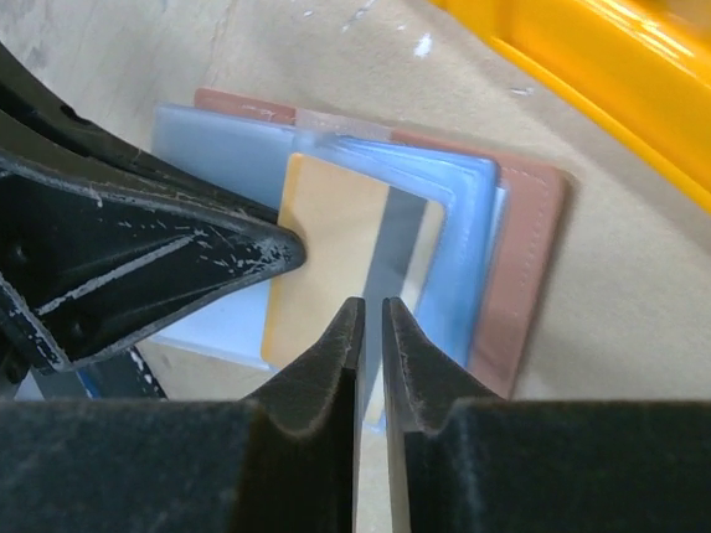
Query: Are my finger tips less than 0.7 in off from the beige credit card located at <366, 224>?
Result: no
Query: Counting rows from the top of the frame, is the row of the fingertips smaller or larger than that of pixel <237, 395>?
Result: smaller
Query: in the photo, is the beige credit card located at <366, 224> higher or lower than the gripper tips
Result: higher
